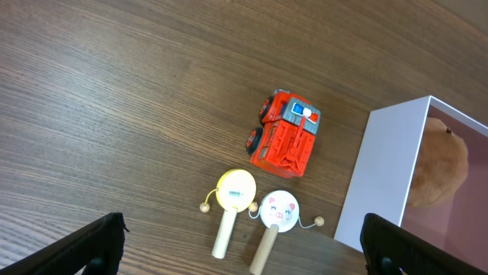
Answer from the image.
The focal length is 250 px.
### For someone standing behind the camera and facing the same way, is the brown plush toy to their right or left of the red-orange toy fire truck? Format: JSON
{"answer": "right"}

### If the brown plush toy slides right in the image, does the sideways gap between it and the red-orange toy fire truck get smaller? Format: JSON
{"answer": "no"}

